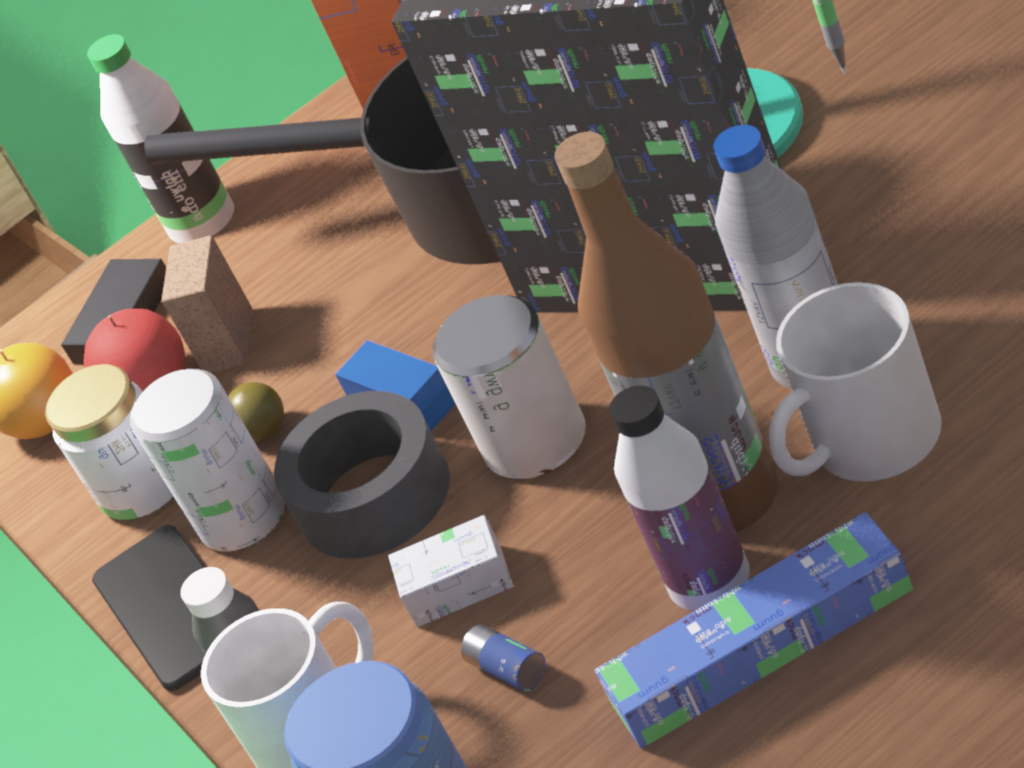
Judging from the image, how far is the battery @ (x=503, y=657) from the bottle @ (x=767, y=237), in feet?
1 foot
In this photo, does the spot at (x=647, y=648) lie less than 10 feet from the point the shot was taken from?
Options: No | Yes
Yes
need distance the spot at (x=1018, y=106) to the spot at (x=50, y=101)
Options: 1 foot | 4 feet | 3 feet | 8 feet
8 feet
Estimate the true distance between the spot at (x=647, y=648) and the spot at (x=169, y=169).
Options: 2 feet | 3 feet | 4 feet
2 feet
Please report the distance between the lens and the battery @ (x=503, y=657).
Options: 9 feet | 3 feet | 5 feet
5 feet
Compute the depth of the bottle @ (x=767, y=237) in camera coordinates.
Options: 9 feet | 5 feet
5 feet
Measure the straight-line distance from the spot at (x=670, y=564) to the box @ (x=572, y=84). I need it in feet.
1 foot
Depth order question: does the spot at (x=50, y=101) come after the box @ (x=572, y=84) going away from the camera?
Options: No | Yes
Yes
